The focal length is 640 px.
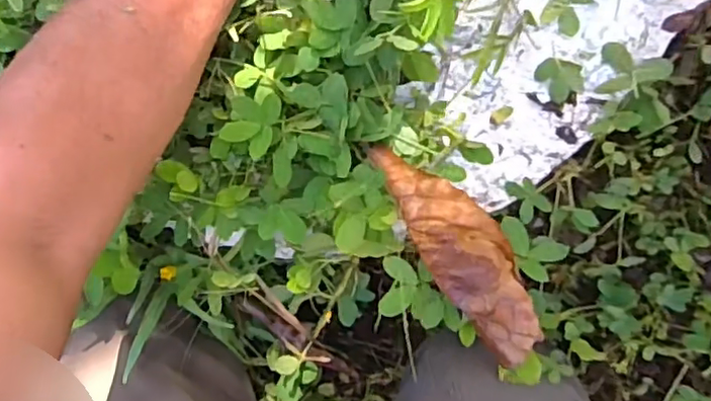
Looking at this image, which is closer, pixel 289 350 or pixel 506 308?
pixel 506 308

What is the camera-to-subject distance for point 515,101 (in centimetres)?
40.2

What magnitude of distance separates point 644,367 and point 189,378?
1.199 feet

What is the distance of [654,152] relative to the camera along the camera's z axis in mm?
429

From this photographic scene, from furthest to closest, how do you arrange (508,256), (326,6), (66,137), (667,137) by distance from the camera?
1. (667,137)
2. (508,256)
3. (326,6)
4. (66,137)

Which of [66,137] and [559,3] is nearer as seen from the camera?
[66,137]

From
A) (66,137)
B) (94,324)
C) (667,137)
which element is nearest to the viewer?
(66,137)

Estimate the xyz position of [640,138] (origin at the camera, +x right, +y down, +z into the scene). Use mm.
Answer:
(182, -39, 436)

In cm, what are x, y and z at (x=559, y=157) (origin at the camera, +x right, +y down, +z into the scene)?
(12.5, -2.6, 41.5)

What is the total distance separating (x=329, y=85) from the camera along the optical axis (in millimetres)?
351

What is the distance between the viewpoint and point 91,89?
270 mm

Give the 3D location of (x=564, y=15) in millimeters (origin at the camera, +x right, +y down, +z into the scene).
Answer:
(117, -105, 382)

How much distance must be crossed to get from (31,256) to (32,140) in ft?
0.165

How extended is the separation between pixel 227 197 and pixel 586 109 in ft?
0.725

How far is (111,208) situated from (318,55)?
0.136 m

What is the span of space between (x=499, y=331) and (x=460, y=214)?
0.071 meters

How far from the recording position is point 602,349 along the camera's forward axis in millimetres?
490

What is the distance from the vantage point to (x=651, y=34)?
384 mm

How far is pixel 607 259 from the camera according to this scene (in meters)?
0.467

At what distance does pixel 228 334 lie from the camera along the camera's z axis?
58.3 cm

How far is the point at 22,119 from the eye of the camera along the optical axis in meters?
0.260

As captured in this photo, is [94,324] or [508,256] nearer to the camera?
[508,256]

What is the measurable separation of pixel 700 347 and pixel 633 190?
0.123 metres
